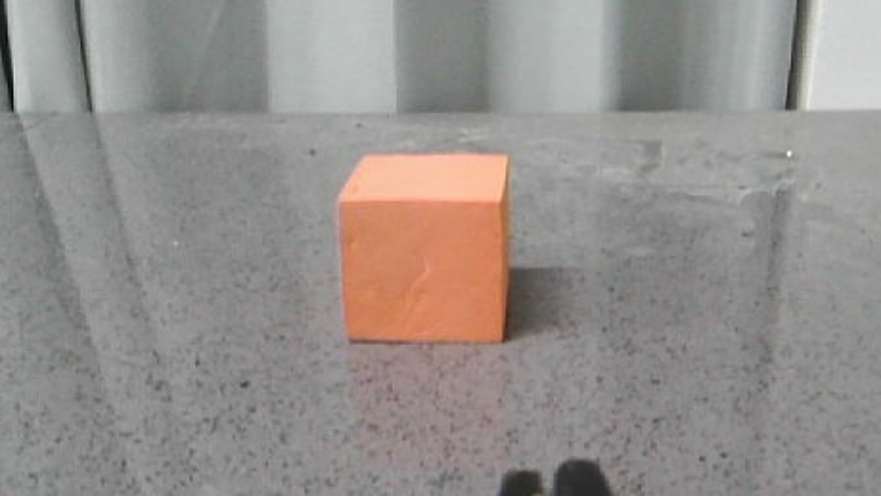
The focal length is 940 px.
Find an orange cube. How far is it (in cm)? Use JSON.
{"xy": [424, 217], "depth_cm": 35.1}
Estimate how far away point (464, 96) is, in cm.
72.1
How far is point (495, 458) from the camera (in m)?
0.299
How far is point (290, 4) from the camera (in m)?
0.690
